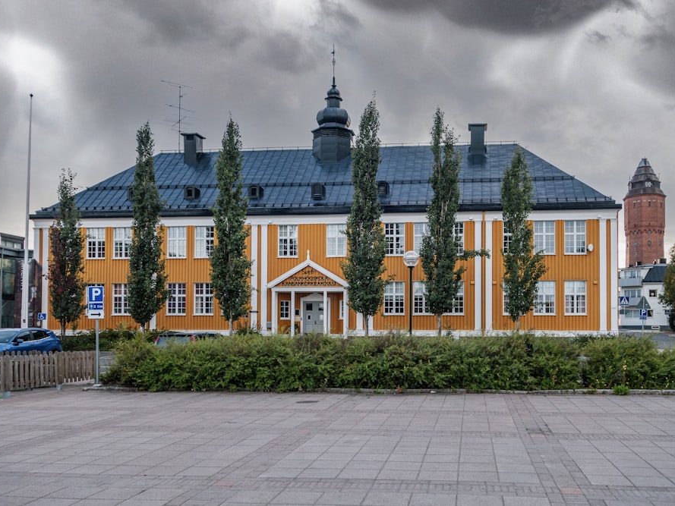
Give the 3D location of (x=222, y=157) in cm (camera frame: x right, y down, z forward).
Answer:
(-552, -458, 3362)

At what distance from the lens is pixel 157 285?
36.0m

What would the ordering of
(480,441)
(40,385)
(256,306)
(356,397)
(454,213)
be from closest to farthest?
1. (480,441)
2. (356,397)
3. (40,385)
4. (454,213)
5. (256,306)

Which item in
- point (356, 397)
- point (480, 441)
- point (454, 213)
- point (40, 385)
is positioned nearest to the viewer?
point (480, 441)

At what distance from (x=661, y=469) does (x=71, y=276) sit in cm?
3087

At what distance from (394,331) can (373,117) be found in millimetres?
17087

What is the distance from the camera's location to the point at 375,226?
3292 cm

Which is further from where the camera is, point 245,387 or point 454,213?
point 454,213

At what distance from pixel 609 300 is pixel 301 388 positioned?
25.3 meters

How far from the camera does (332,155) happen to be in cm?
4515

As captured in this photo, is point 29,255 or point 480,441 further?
point 29,255

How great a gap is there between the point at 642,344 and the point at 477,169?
85.5ft

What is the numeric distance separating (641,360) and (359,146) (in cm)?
1944

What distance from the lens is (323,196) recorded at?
40902mm

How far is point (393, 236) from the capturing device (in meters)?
39.2

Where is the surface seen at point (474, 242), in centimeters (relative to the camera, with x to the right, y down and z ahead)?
(744, -58, 3837)

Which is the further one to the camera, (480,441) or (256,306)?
(256,306)

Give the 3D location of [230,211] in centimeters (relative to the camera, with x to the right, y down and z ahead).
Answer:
(-504, -197, 3312)

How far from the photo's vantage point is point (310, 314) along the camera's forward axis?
39803 mm

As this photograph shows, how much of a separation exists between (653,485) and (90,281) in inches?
1494

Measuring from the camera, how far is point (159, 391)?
1808cm

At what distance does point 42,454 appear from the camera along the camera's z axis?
33.2 ft

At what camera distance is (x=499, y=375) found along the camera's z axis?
1659 cm
